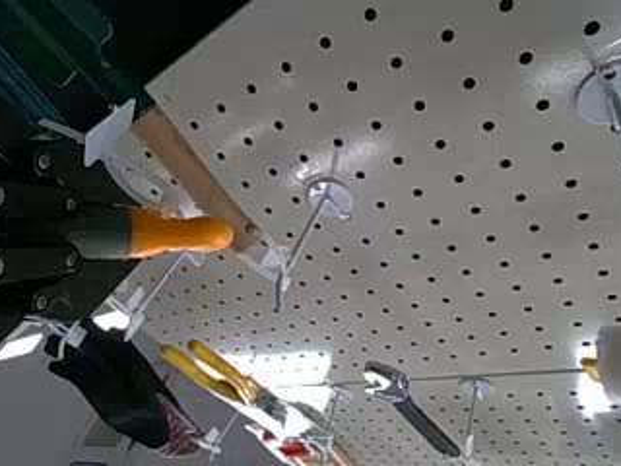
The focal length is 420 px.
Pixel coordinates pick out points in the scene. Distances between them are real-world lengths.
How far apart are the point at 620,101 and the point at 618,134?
35 mm

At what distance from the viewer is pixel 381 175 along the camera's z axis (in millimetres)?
286

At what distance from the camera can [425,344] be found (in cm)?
41.4

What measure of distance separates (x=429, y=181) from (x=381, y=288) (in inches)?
4.92

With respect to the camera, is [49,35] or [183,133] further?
[183,133]

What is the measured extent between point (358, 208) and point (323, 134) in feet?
0.214

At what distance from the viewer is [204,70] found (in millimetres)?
264

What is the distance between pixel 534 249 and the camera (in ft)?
0.969

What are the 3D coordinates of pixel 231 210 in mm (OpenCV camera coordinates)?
(-41, -12, 221)

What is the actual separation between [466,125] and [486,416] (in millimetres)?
384

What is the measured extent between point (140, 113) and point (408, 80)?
0.143 metres

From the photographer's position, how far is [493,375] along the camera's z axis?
1.381 feet

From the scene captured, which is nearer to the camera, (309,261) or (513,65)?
(513,65)

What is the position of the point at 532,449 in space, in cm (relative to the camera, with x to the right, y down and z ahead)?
(27.1, 26.4, 50.8)

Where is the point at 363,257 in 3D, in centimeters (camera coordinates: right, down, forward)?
(4.4, 2.0, 34.8)

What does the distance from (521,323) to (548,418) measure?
0.175 meters

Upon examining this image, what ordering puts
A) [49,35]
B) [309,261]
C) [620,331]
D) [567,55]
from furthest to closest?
[309,261] > [620,331] > [567,55] > [49,35]

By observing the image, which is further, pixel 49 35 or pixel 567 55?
pixel 567 55

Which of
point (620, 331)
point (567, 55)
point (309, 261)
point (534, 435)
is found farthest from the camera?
point (534, 435)

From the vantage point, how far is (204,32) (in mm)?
259

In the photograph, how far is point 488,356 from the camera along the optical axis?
1.311 feet

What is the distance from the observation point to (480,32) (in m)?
0.208

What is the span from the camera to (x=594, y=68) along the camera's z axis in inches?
8.10
